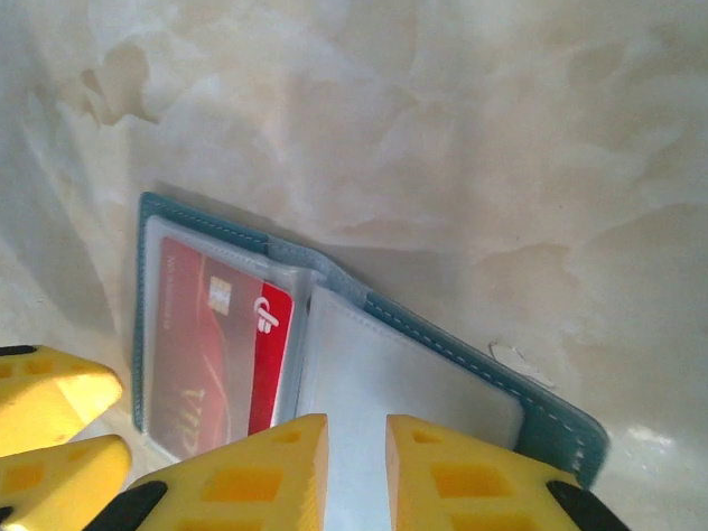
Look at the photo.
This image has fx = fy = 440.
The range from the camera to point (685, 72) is 0.080 m.
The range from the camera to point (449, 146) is 0.104 m.
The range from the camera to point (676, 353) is 0.089 m.
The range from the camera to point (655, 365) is 0.092 m.
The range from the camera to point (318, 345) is 0.126 m.
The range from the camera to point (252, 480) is 0.071 m.
